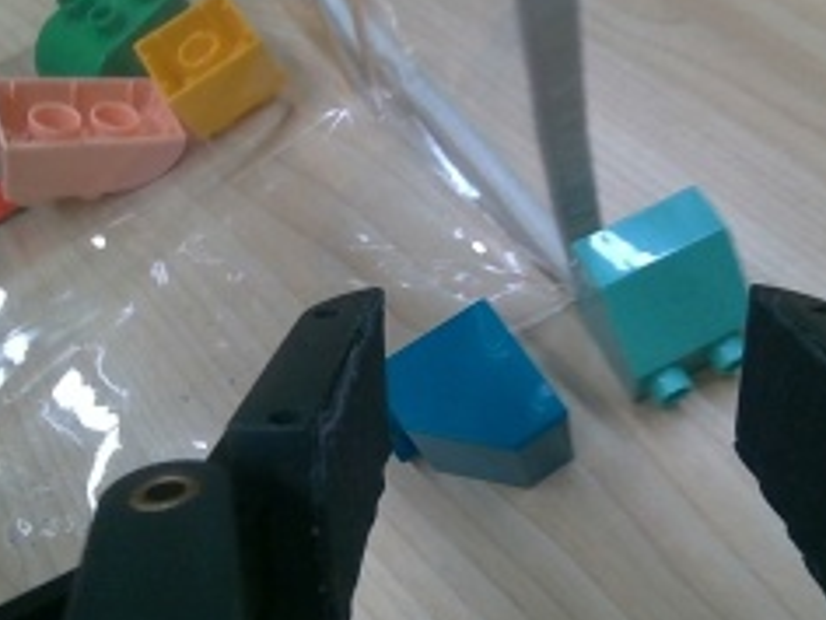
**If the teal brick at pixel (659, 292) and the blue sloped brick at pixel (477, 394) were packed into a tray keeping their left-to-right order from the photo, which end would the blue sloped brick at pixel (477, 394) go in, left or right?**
left

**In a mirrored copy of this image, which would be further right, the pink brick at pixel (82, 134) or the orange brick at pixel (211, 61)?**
the pink brick

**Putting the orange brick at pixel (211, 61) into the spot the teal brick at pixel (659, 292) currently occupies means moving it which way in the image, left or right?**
right

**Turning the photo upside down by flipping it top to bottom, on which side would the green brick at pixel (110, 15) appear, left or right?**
left

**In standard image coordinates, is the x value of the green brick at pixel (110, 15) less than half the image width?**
yes

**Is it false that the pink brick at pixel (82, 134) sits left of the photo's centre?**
no

